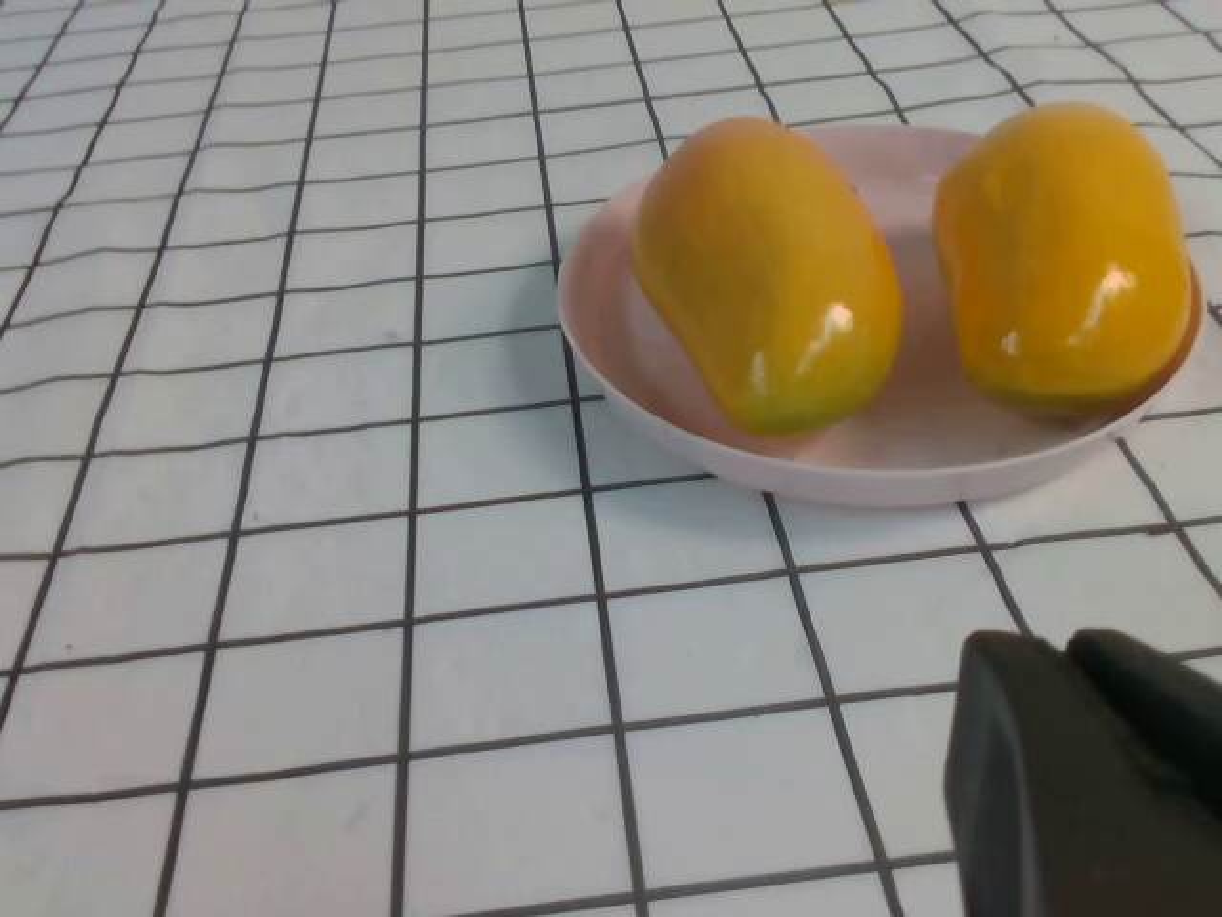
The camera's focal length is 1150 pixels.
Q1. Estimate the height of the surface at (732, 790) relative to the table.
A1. About 0.000 m

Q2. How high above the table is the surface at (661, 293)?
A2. About 0.030 m

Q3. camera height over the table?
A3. About 0.213 m

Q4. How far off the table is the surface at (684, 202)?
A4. About 0.047 m

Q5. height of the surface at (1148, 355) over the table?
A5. About 0.028 m

